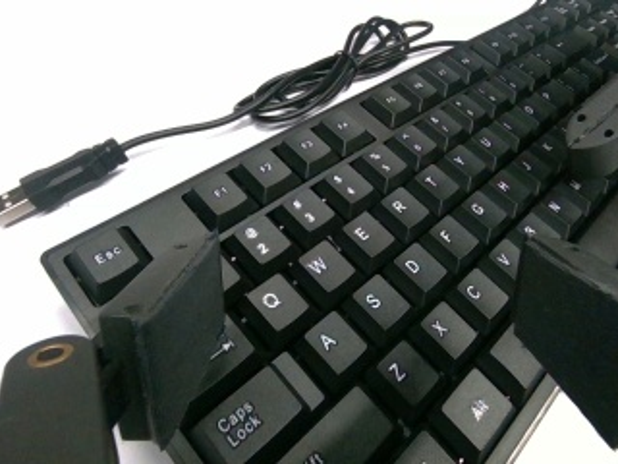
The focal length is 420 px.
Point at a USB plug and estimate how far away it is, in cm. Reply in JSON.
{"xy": [51, 182], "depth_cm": 14.1}
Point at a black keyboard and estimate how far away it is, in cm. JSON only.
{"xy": [375, 211], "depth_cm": 14.6}
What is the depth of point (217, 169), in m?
0.144
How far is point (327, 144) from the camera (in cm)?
16.1
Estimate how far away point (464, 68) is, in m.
0.200
